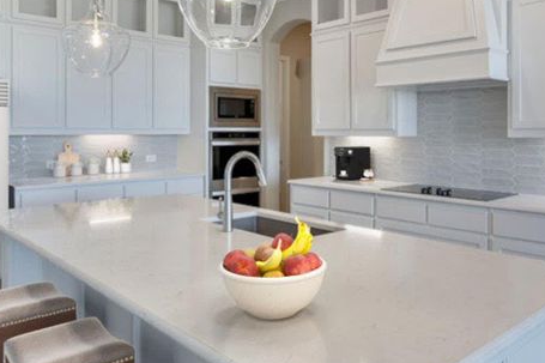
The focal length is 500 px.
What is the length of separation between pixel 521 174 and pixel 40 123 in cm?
401

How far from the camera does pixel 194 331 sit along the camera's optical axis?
118 centimetres

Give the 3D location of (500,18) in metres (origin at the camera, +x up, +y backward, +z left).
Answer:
(1.10, -3.21, -1.53)

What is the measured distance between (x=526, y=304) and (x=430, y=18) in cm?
263

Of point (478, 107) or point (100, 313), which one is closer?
point (100, 313)

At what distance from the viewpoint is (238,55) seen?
18.0 ft

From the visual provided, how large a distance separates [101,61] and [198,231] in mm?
1320

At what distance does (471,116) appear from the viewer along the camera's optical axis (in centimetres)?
384

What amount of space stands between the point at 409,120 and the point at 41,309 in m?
3.11

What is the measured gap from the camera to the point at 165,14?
528 cm

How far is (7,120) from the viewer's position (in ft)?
13.2

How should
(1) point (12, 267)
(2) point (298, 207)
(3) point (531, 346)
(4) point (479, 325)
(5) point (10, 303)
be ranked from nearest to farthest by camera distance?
(4) point (479, 325) → (3) point (531, 346) → (5) point (10, 303) → (1) point (12, 267) → (2) point (298, 207)

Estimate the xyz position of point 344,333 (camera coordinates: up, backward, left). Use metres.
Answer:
(-0.34, -1.15, -0.16)

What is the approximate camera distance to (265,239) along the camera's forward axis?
2159 mm

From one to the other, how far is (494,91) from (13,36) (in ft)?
13.1

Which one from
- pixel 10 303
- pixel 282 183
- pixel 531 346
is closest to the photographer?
pixel 531 346

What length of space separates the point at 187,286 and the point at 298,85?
5.52m

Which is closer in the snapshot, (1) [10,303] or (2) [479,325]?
(2) [479,325]

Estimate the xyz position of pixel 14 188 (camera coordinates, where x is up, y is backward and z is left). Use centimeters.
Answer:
(-4, -420, 209)

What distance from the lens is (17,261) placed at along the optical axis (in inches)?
110

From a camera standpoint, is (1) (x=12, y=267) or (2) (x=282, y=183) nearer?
(1) (x=12, y=267)

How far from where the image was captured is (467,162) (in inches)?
153

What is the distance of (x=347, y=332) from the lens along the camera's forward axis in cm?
116
